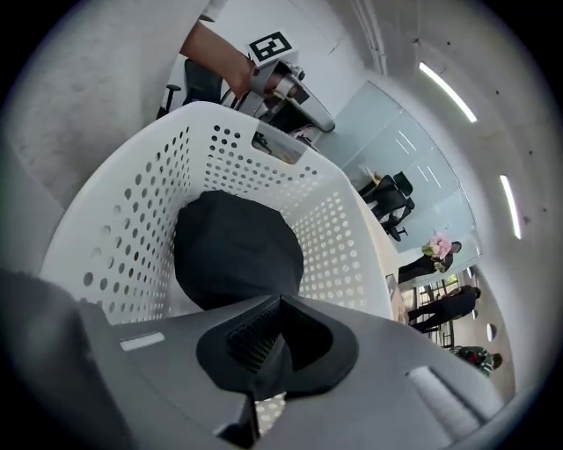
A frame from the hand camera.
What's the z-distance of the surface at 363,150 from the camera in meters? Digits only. 2.62
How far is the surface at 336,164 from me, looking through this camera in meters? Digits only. 3.19
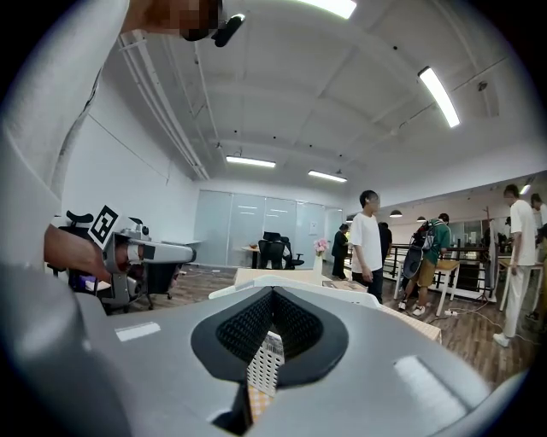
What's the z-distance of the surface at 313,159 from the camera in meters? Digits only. 3.69
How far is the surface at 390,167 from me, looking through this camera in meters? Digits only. 2.75
